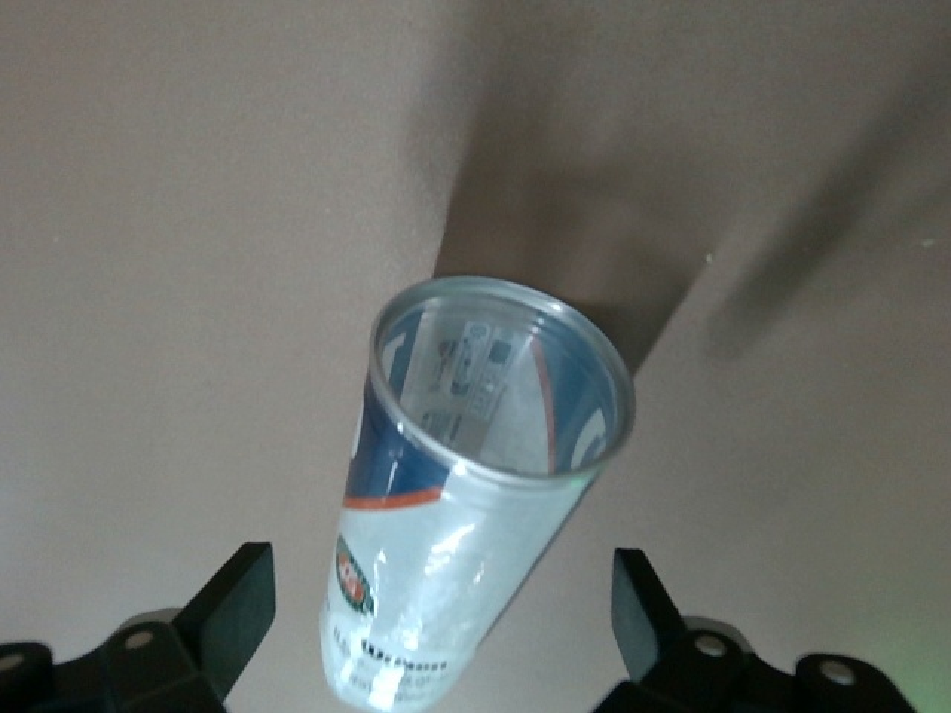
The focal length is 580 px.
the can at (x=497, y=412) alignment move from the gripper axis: 1.7 centimeters to the right and 3.9 centimeters up.
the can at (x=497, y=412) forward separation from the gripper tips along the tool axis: 5.6 centimeters.
